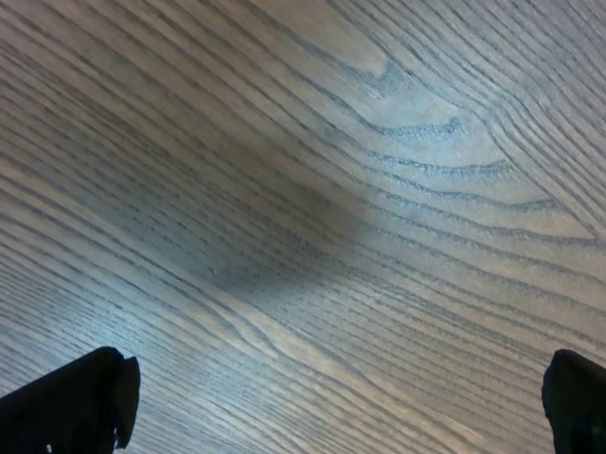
Operator: How far does the spot at (207, 286) lie from the point of view of this shot?
(1) 273 millimeters
(2) 569 millimeters
(3) 394 millimeters
(4) 189 millimeters
Robot: 4
Operator: Camera distance of the spot at (373, 143)?
(1) 259 millimeters
(2) 173 millimeters
Robot: 2
Operator: How far is the spot at (303, 77) from where the picture was taken?
(1) 80 millimeters
(2) 164 millimeters
(3) 336 millimeters
Robot: 2
Operator: What is the Euclidean distance between the spot at (287, 247) and the spot at (250, 92)?
(1) 32 millimeters
(2) 143 millimeters
(3) 68 millimeters
Robot: 3
Operator: How far into the scene is the spot at (455, 394), counting from the camera?
(1) 104 millimeters
(2) 213 millimeters
Robot: 2
Operator: Could you estimate how far the spot at (47, 68) is from the camera?
(1) 160 millimeters
(2) 345 millimeters
Robot: 1
Operator: Estimate the camera's range to the spot at (250, 92).
(1) 165 millimeters
(2) 247 millimeters
Robot: 1
